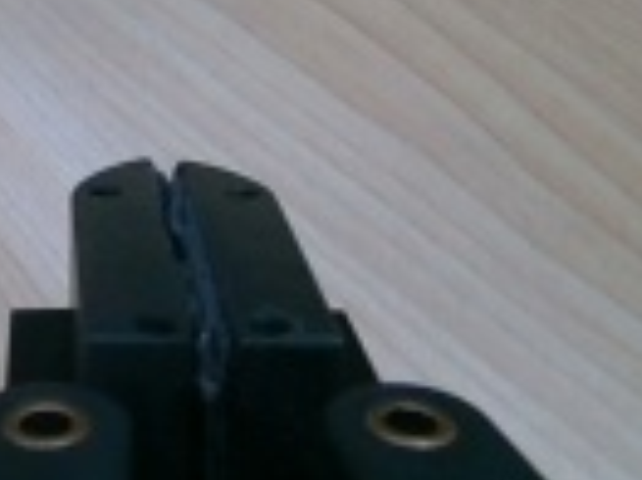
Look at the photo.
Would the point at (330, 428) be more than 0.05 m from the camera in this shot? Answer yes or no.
Yes
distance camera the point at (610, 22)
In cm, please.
About 26.1 cm from the camera.
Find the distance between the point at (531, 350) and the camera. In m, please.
It's roughly 0.209 m from the lens.
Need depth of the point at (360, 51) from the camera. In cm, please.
The camera is 24.0 cm from the point at (360, 51).
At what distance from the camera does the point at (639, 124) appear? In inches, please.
Close to 9.7 in.
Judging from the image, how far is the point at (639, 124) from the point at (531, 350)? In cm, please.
Around 6.5 cm, point to point.
